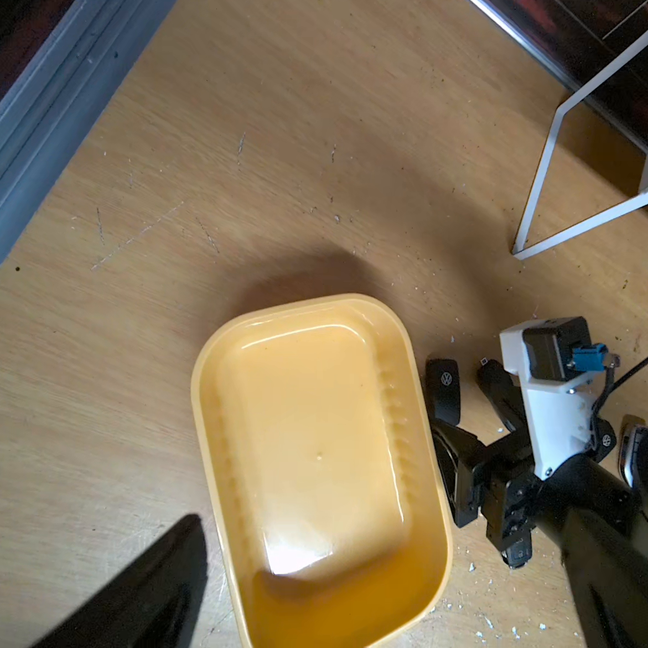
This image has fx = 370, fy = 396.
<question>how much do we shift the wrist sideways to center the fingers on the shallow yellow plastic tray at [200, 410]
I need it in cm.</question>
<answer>left: 12.6</answer>
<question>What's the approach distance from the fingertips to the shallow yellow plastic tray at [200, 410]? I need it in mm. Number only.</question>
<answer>142</answer>
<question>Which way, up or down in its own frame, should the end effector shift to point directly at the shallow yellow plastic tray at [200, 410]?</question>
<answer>down</answer>
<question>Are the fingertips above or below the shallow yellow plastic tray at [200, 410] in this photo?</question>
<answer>below</answer>
